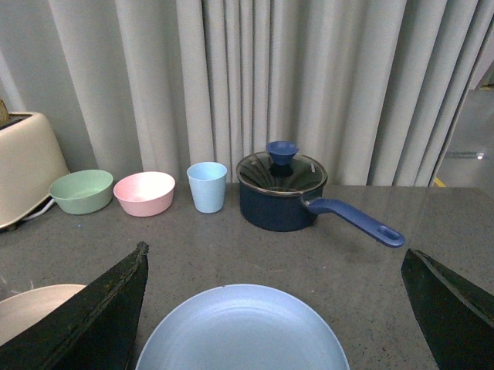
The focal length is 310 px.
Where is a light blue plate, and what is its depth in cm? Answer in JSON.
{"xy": [243, 327], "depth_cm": 37.9}
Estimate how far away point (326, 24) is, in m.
0.54
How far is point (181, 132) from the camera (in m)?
0.67
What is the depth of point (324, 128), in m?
0.65
